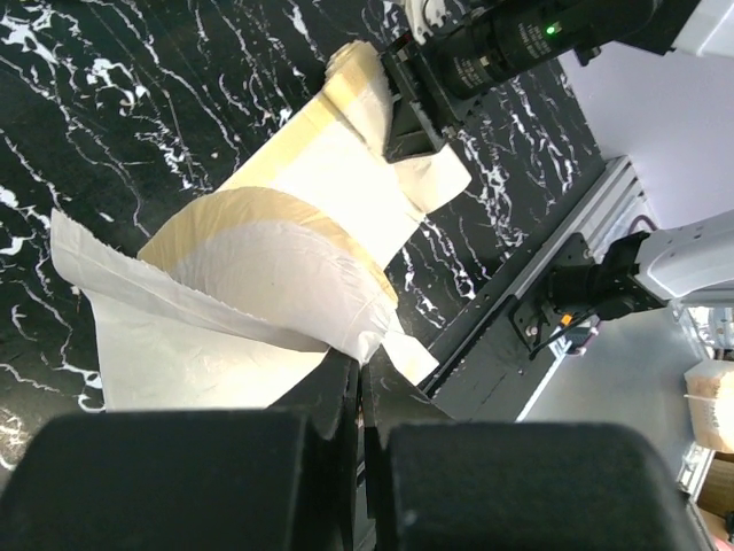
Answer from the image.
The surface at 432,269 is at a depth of 0.515 meters.
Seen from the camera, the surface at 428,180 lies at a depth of 0.480 meters.
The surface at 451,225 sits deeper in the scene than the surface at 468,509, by 0.503 meters.
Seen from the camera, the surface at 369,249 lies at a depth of 0.470 meters.
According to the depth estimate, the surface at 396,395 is 0.089 meters from the camera.
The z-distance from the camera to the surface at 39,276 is 0.318 meters.
